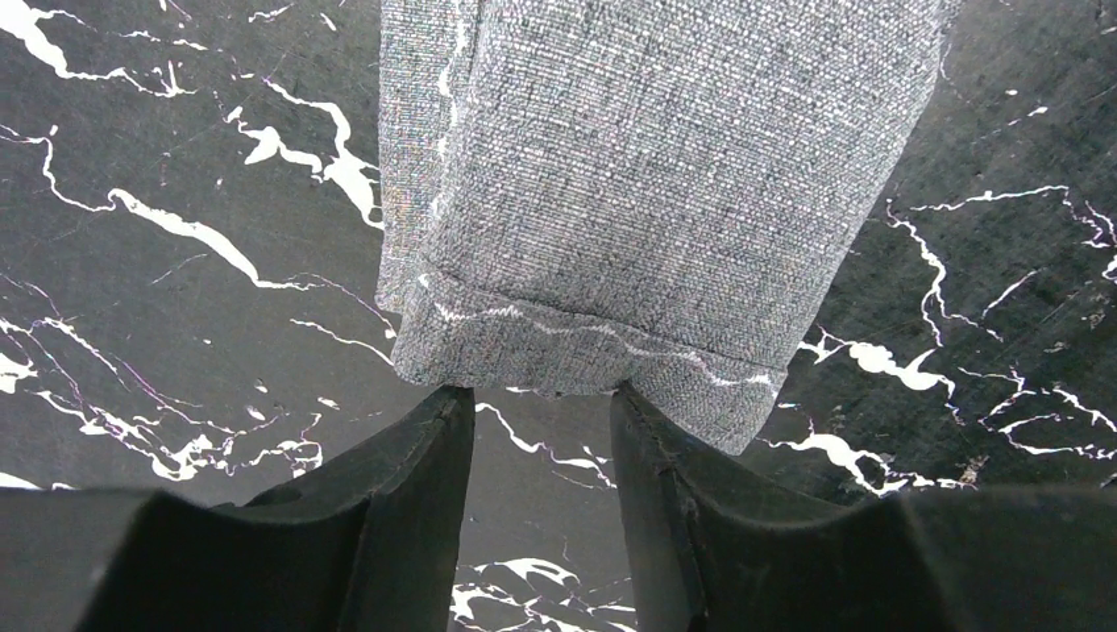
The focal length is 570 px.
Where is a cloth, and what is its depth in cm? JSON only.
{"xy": [642, 148], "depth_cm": 11.2}
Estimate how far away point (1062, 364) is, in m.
0.163
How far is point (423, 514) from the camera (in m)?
0.090
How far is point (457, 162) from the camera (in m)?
0.115
